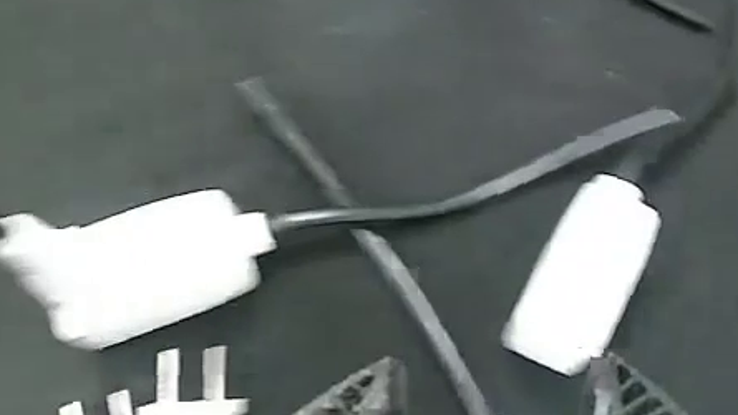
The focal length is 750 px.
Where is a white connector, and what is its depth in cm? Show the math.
Pixel: (111, 279)
Endpoints: (125, 212), (141, 334)
Size in pixels = sqrt((141 - 125)**2 + (334 - 212)**2) = 123 px
True size ~ 3.4 cm
Depth = focal length * true size / size in pixels = 750 * 3.4 / 123 = 20.7 cm
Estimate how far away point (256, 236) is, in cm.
21.5
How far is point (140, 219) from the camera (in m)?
0.209
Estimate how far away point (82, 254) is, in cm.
20.2
